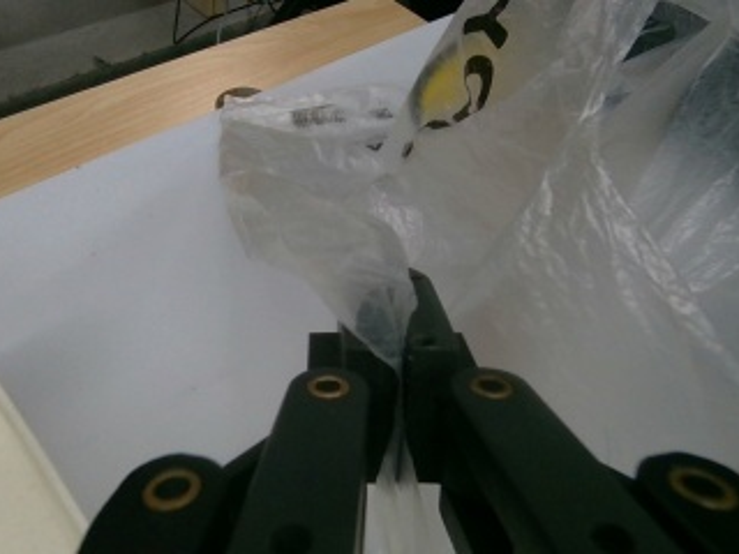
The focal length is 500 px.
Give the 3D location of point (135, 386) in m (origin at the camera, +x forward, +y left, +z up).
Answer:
(0.239, 0.116, -0.054)

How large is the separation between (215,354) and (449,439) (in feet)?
0.67

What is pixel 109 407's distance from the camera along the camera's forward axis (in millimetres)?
231

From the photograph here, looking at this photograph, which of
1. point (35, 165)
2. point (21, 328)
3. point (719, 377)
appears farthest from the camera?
point (35, 165)

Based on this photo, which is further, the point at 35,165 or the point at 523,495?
the point at 35,165

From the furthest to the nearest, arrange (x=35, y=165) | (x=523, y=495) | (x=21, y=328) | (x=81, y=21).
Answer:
(x=81, y=21), (x=35, y=165), (x=21, y=328), (x=523, y=495)

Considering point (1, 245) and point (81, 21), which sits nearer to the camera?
point (1, 245)

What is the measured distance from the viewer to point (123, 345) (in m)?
0.25

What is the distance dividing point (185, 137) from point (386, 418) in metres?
0.31

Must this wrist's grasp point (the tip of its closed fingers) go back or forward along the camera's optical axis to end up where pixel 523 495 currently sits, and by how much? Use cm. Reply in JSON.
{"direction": "back", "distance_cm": 5.9}

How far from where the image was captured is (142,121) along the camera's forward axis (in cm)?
37.1

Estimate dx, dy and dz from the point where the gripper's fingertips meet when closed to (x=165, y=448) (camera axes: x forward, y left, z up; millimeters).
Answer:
(112, 95, -73)

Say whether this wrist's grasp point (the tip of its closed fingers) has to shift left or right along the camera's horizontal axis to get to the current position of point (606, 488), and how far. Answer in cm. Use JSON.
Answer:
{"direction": "right", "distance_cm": 2.5}

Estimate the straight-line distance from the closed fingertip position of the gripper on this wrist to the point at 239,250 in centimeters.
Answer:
19.8

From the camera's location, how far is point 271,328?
0.27m

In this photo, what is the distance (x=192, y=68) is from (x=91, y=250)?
0.714ft

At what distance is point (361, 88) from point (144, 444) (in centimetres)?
28.1

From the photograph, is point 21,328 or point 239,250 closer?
point 21,328

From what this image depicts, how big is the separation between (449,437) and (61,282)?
26.0 cm

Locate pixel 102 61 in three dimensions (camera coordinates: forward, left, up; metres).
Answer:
(1.293, 0.722, 0.585)

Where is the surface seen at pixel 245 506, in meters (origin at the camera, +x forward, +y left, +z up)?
(0.052, 0.013, -0.024)

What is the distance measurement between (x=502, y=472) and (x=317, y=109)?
0.33 metres

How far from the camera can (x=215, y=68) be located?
0.42 m

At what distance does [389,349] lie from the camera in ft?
0.30

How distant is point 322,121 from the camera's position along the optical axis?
0.35 metres

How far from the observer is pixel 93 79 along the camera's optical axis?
124.2 cm

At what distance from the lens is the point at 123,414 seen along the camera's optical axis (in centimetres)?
23.0
